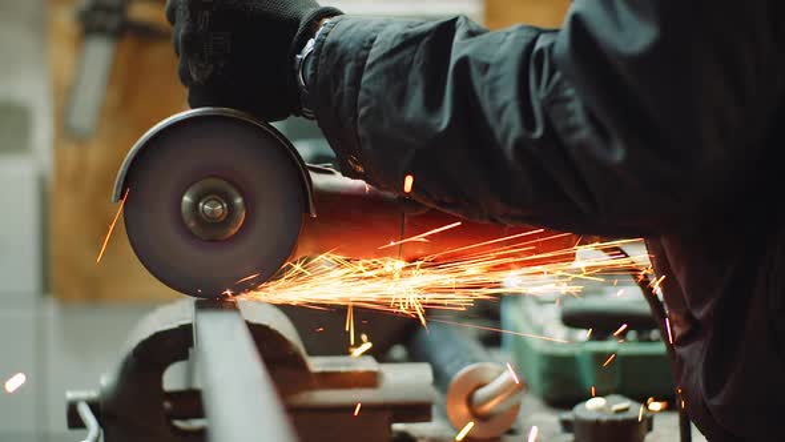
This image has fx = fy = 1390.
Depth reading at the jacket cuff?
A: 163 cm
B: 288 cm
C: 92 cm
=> C
